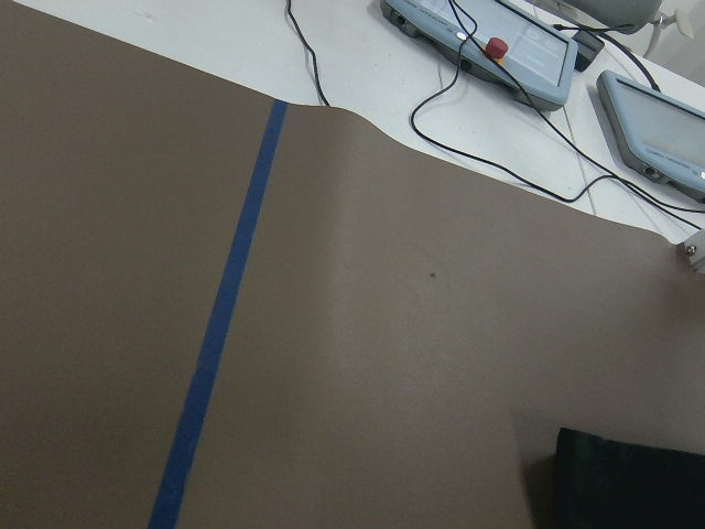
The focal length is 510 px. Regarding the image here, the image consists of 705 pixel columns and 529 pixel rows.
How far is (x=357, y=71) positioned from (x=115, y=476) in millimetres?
534

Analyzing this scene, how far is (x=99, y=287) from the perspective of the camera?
9.53 inches

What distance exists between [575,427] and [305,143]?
24.6cm

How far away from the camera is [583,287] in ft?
1.234

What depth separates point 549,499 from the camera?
10.52 inches

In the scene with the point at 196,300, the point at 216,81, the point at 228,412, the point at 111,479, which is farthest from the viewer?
the point at 216,81

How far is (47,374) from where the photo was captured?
0.213 meters

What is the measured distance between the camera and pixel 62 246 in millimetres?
246

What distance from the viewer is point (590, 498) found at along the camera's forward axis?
0.894 feet

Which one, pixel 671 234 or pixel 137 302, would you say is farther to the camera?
pixel 671 234

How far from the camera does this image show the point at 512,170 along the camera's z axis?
618 mm

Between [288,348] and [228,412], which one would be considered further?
[288,348]

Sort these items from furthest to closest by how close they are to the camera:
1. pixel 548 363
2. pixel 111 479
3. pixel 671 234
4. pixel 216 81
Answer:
pixel 671 234 > pixel 216 81 > pixel 548 363 > pixel 111 479

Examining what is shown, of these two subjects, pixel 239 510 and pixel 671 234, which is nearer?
pixel 239 510

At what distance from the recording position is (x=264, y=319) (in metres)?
0.264

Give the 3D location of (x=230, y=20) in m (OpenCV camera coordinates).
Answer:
(-0.139, -0.282, 0.584)

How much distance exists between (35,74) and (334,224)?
7.71 inches

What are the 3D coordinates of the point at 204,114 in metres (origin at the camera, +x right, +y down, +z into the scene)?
(-0.096, -0.099, 0.332)

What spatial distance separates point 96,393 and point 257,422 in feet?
0.227

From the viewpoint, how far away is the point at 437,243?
0.345 metres

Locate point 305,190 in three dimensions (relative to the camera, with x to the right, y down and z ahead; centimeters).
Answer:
(-3.0, -4.9, 32.5)

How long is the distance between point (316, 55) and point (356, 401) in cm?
47.3

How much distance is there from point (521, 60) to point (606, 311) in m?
0.485
